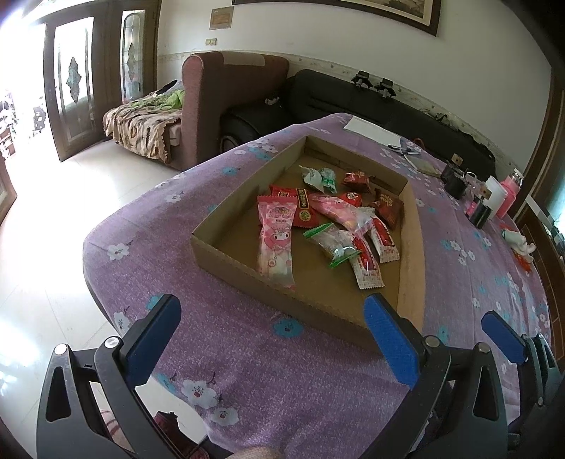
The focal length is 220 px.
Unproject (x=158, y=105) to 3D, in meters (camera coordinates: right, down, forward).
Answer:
(-1.151, -1.273, 1.710)

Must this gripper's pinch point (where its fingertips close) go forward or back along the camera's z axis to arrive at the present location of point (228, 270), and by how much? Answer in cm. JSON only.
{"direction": "forward", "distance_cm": 3.1}

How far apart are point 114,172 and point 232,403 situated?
204.6cm

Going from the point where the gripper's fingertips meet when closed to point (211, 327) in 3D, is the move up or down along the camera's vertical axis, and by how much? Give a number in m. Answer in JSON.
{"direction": "down", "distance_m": 0.038}

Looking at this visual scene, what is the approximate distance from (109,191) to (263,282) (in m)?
1.76

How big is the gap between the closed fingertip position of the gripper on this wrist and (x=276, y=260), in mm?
56

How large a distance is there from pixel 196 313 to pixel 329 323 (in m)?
0.10

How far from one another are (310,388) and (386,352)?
0.255 ft

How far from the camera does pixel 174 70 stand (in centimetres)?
217.3

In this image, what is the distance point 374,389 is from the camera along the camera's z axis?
0.412 ft

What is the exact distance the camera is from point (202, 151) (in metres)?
1.38

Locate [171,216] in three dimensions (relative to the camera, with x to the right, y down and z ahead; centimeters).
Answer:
(-11.0, -1.6, 21.7)

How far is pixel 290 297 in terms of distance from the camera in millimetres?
144

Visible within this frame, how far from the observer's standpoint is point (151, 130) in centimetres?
141.1

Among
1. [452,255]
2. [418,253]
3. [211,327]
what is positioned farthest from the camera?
[452,255]

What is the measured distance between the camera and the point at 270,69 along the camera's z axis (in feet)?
4.46

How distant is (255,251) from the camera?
0.690ft

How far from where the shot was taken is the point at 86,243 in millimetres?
174

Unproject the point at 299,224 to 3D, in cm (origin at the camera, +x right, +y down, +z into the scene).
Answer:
(2.9, -0.7, 23.5)

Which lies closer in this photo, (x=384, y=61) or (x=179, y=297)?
(x=179, y=297)

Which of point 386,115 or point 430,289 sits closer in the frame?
point 430,289

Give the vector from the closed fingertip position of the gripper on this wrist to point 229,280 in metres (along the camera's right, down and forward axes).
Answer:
(-0.035, 0.006, 0.042)

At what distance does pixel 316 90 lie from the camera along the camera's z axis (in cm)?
140.8

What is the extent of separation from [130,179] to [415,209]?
182.9 cm

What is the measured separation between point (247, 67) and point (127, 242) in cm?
149.5

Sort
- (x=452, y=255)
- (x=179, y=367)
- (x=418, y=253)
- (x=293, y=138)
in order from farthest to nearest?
(x=293, y=138) > (x=452, y=255) > (x=418, y=253) > (x=179, y=367)

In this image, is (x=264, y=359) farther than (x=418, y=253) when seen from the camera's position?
No
